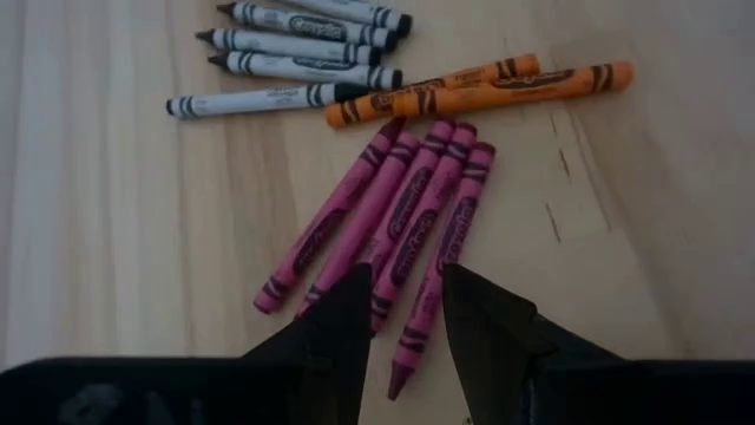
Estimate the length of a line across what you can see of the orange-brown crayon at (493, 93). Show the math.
True size ~ 8.4 cm
Edge pixels: (392, 109), (633, 73)
Apparent size = sqrt((633 - 392)**2 + (109 - 73)**2) = 244 px
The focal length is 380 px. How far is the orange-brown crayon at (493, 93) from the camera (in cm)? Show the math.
Depth = focal length * true size / apparent size = 380 * 8.4 / 244 = 13.1 cm
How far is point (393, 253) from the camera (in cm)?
13.3
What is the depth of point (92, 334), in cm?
15.9
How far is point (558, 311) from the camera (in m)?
0.12
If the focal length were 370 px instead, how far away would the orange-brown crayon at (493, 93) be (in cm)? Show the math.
Depth = focal length * true size / apparent size = 370 * 8.4 / 244 = 12.7 cm
